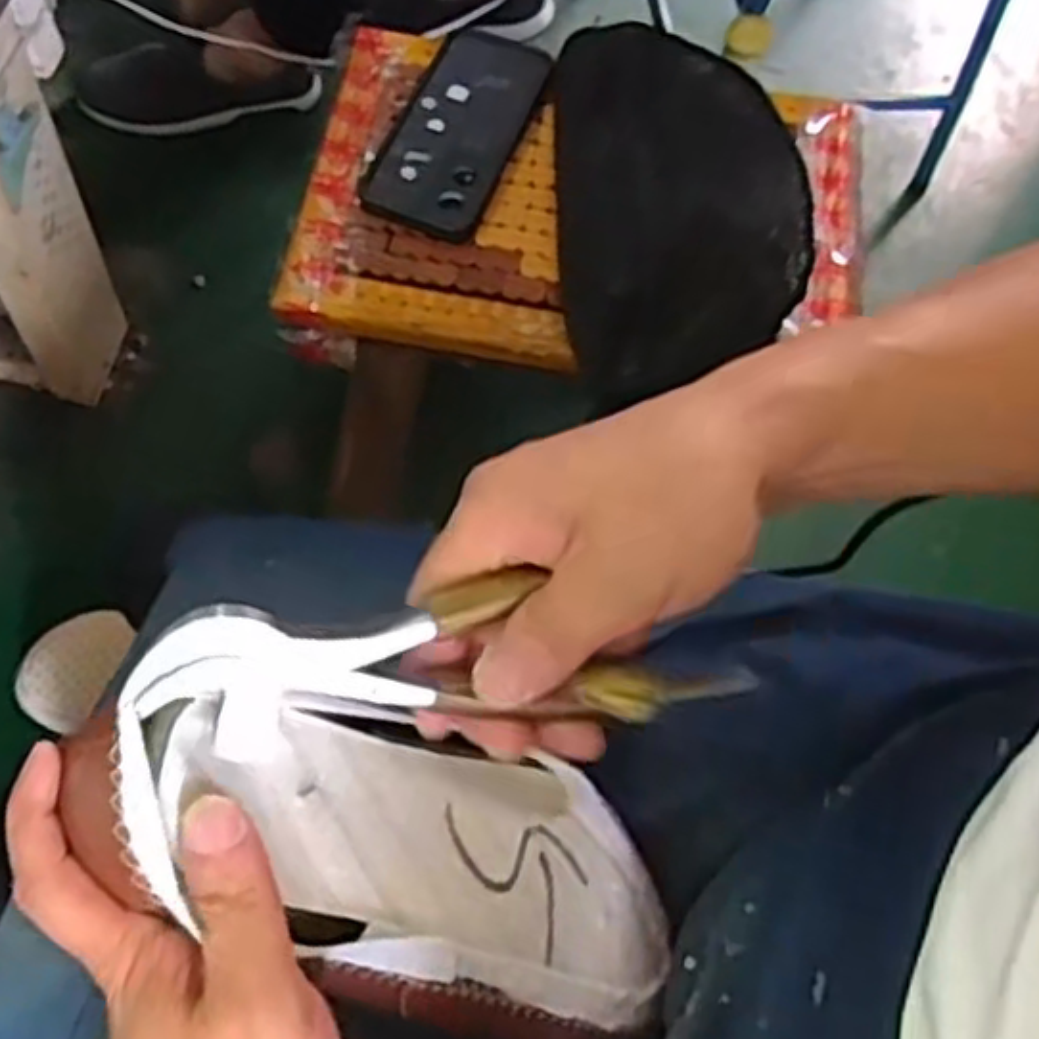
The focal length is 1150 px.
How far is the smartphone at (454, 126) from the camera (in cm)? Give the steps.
Edges: (501, 39), (404, 228)
True size across the view: about 14.1 cm
Size in pixels = sqrt((501 - 404)^2 + (228 - 39)^2) = 212 px
Distance from the camera = focal length * true size / size in pixels = 1150 * 14.1 / 212 = 76.5 cm
